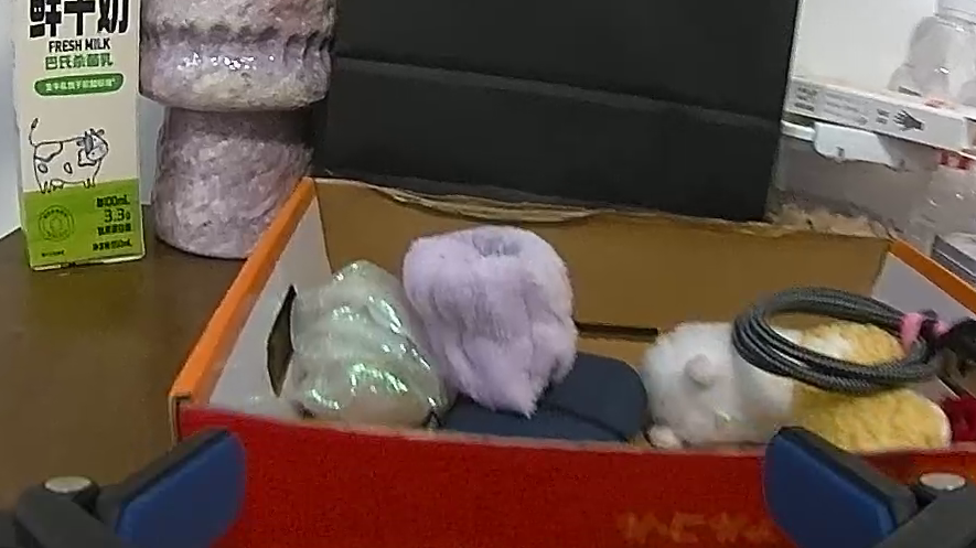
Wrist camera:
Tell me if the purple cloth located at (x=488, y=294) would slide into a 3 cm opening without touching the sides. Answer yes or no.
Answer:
no
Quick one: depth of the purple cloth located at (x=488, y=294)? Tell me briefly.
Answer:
The depth of the purple cloth located at (x=488, y=294) is 26.9 cm.
